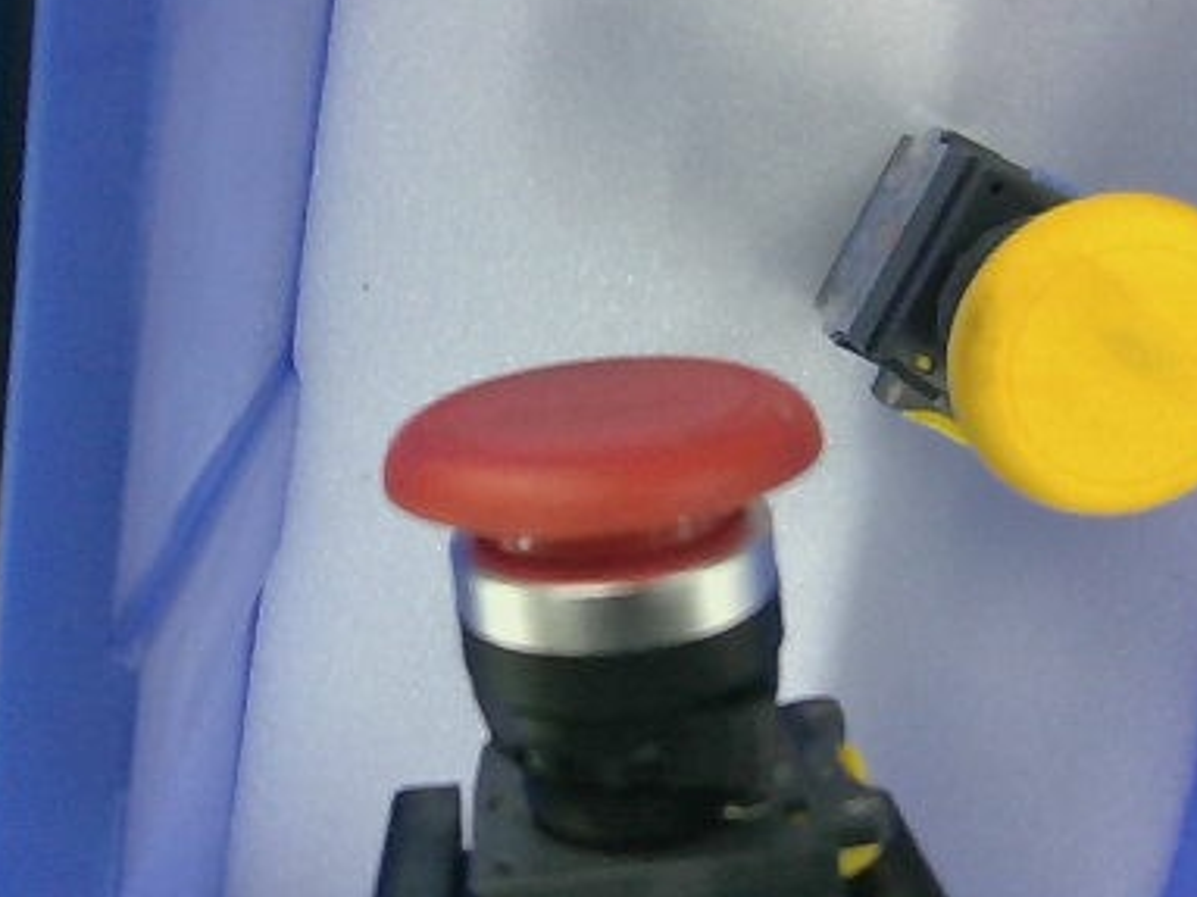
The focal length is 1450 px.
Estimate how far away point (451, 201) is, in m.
0.238
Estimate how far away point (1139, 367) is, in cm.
16.9
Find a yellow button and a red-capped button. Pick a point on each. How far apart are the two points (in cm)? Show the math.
Yellow button: pixel (1114, 332), depth ≈ 16.8 cm
Red-capped button: pixel (648, 451), depth ≈ 12.9 cm
Gap in the image plane ≈ 5.8 cm
Depth gap = 16.8 − 12.9 = 3.9 cm
Straight-line distance = √(gap in the image plane² + depth gap²) = √(5.8² + 3.9²) = 7.0 cm
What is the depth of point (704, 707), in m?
0.132
